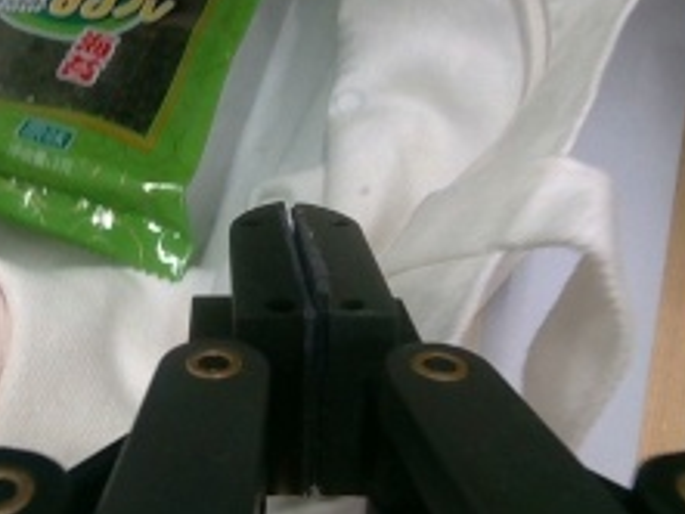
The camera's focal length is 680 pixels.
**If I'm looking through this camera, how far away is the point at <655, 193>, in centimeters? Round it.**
25 centimeters

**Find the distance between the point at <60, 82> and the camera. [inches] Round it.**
6 inches

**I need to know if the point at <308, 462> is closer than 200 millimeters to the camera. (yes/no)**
yes

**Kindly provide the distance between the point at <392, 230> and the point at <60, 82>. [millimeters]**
92 millimeters

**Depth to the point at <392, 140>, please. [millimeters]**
165 millimeters

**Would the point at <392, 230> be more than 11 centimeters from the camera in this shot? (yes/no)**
yes

